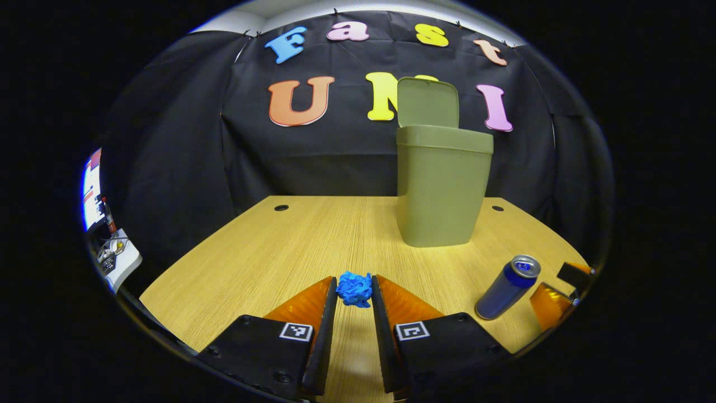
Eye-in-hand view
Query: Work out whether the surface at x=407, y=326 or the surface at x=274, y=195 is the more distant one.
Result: the surface at x=274, y=195
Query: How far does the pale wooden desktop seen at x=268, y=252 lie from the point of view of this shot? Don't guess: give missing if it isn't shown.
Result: 14.2 in
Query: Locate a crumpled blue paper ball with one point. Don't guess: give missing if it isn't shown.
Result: x=355, y=289
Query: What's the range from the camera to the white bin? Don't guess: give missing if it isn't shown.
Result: missing
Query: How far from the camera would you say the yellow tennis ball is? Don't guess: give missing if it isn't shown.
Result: missing
